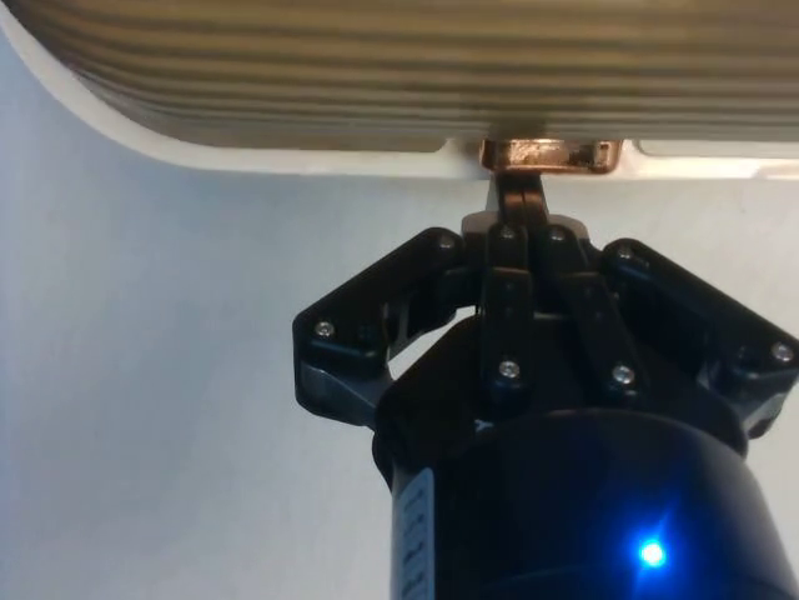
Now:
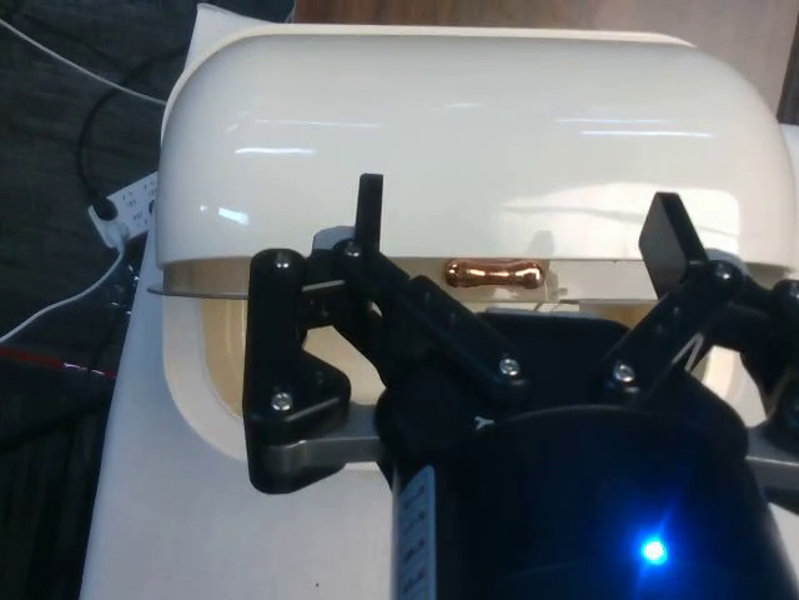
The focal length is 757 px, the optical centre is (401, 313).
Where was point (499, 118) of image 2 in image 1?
out of view
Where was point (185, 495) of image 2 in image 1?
[113, 222]
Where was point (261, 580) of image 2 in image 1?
[233, 336]
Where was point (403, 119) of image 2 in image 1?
out of view
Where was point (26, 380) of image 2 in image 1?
out of view
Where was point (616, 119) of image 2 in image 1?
out of view
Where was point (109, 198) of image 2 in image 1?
out of view
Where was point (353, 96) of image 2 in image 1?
out of view
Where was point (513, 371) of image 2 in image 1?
moved
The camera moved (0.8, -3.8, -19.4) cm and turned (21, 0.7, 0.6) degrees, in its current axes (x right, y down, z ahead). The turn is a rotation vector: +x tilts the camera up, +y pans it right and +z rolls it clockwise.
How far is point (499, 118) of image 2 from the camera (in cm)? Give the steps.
Same point in image 1: out of view, so can't triangulate
Depth ≈ 34.4 cm
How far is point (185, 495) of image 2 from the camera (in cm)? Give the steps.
Same point in image 1: (113, 222)
Lens distortion: small
Corrected for the turn = (113, 222) rotated by (-21, -0.7, -0.6) degrees = (96, 507)
Disparity in x = 96 − 185 = -89 px
Pixels from centre = 96 − 401 = -305 px
Depth = (focal length × move right − pixels from centre × move ahead) / disparity = (757 × 0.8 − (-305) × (-19.4)) / (-89) = (605.6 − 5917) / (-89) = -5311.4 / (-89) = 59.7 cm
